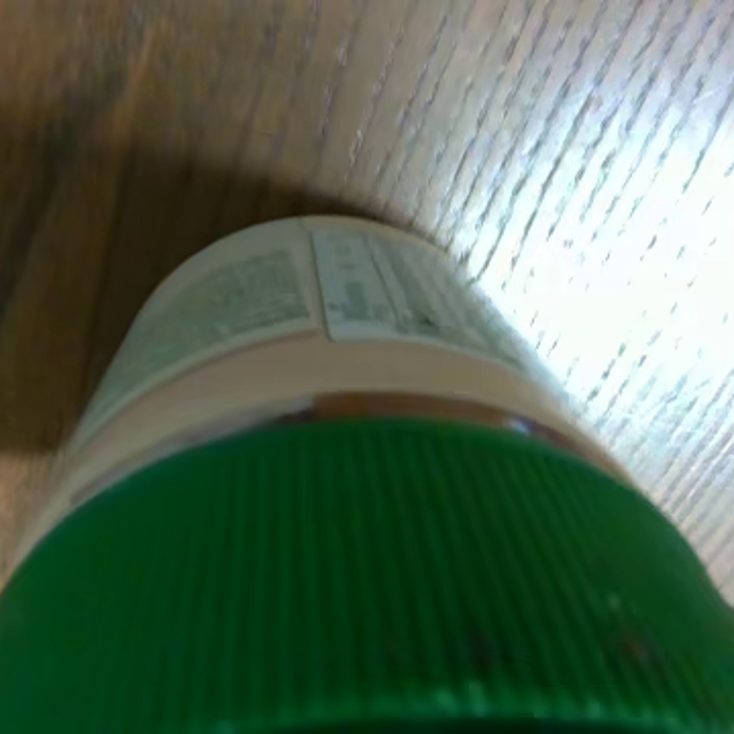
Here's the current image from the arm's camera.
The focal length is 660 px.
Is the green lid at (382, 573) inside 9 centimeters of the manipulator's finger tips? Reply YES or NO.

YES

